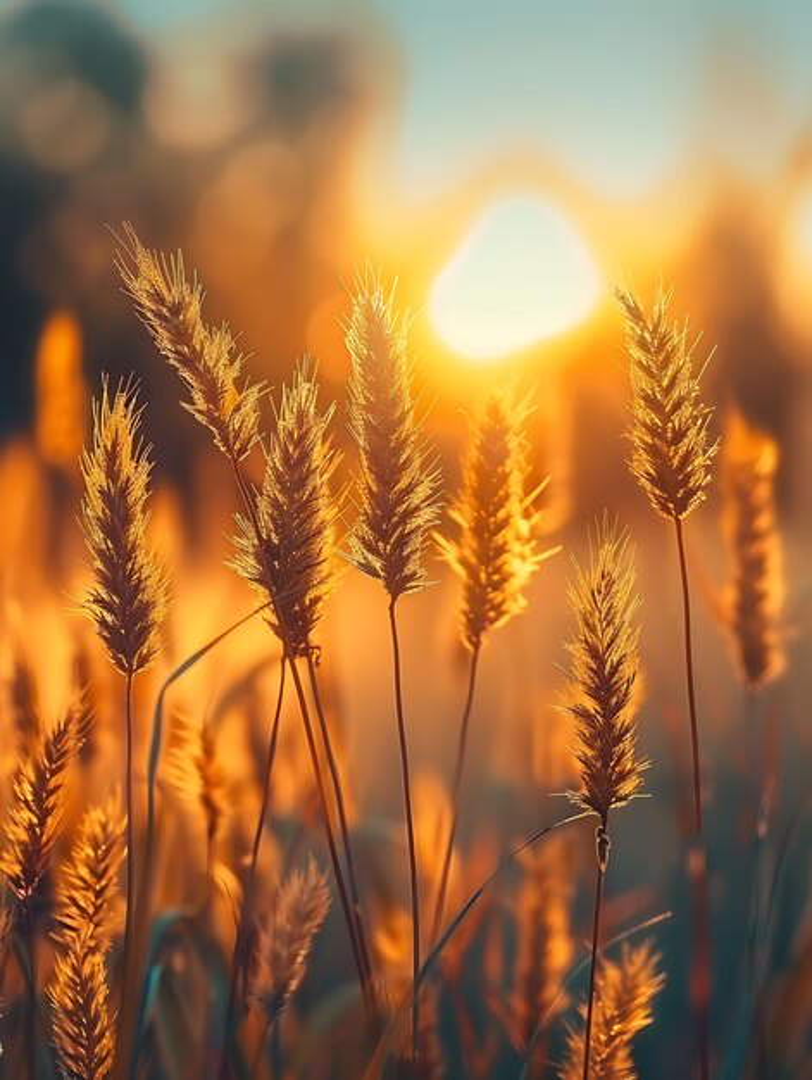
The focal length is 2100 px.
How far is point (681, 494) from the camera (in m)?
0.592
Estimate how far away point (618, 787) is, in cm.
55.4
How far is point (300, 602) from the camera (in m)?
0.579
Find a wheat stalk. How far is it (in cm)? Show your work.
Position in the image: (387, 501)
Edges: (373, 280), (414, 1053)
Span in pixels = sqrt((414 - 373)**2 + (1053 - 280)**2) = 774 px
Real span ~ 21.0 cm
Distance from the camera = focal length * real span / span in pixels = 2100 * 21.0 / 774 = 57.0 cm
